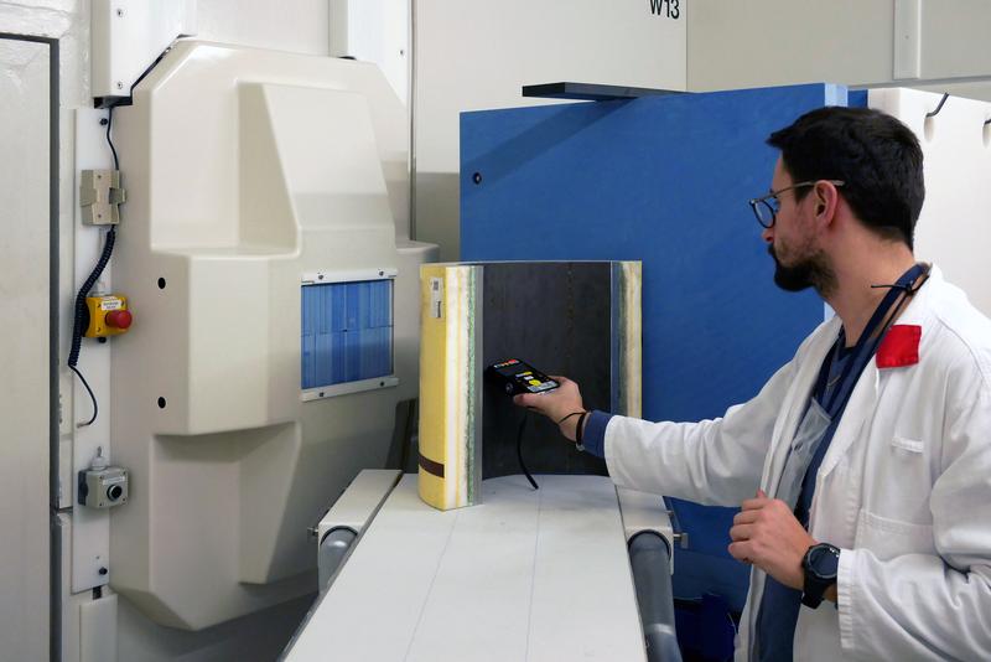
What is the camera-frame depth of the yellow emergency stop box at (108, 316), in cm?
173.6
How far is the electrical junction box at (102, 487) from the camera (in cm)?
175.7
